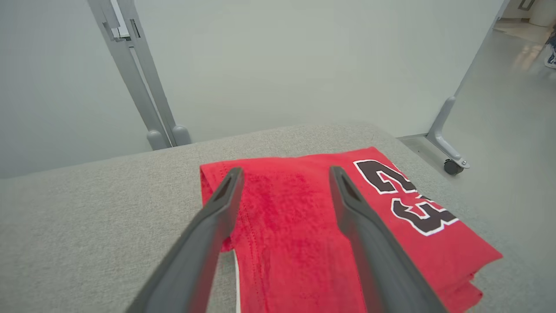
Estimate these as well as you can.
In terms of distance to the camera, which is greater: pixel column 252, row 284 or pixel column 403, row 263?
pixel column 252, row 284
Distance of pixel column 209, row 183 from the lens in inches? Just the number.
6.5
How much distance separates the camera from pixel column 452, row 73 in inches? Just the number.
27.5
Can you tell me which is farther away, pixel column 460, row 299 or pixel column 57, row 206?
pixel column 57, row 206
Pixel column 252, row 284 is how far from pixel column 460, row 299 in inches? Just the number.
6.1
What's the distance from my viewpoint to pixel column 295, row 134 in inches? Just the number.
14.9
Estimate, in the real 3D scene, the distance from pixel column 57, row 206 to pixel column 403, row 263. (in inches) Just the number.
14.0
